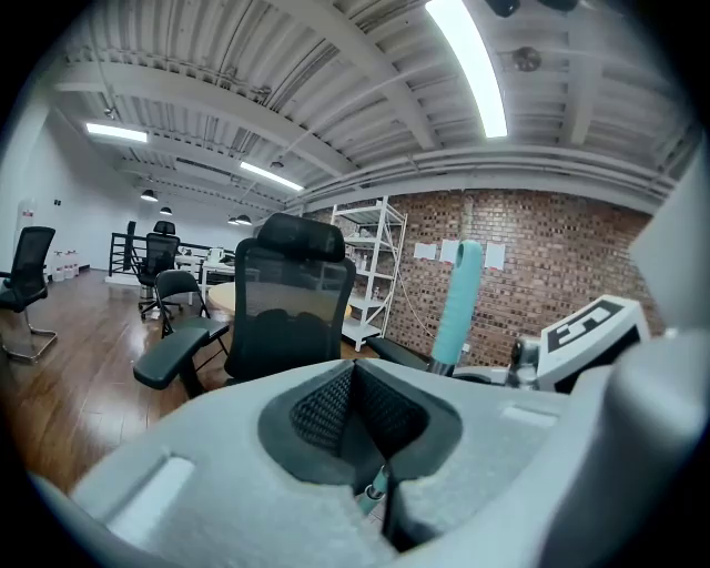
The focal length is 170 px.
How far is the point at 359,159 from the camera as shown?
264.9 cm

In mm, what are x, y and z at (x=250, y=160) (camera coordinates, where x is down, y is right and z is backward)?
(-2638, -2316, -2876)

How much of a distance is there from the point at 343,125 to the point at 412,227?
1817 millimetres

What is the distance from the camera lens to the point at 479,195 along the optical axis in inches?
69.52

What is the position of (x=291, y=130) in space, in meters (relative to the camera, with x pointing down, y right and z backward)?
(-2.167, -0.927, -1.862)

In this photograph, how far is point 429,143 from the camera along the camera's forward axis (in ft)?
5.252

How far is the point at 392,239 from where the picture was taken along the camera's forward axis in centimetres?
255.6

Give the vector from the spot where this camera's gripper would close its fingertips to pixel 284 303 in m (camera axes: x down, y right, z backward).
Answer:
(0.041, -0.288, -0.521)

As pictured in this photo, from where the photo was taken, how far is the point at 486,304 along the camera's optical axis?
1.669 metres

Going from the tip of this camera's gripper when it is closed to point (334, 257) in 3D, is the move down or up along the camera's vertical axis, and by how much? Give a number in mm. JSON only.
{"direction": "up", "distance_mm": 146}

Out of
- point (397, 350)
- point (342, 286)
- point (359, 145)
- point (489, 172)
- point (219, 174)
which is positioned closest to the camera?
point (397, 350)

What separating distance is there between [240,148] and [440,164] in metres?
3.657

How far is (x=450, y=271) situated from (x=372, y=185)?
2.184m

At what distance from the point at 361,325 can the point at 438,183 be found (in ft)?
7.664

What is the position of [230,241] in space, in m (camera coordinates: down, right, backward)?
(-1.216, -3.957, -4.528)

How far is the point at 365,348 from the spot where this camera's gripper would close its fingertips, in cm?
223.4

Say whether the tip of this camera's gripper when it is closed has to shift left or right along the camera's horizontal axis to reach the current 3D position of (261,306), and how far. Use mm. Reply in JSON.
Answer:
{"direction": "left", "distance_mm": 368}

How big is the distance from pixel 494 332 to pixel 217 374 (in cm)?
277.5

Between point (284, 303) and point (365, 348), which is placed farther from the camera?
point (365, 348)

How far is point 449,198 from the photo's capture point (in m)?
2.044

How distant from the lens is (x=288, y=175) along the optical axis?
11.744ft

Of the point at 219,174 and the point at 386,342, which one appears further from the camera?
the point at 219,174

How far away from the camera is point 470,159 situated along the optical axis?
1562 millimetres

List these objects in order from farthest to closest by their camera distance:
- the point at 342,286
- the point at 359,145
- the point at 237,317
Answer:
the point at 359,145 > the point at 342,286 > the point at 237,317

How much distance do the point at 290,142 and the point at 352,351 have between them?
9.898 ft

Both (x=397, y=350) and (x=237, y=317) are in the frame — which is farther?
(x=237, y=317)

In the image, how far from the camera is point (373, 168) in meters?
2.276
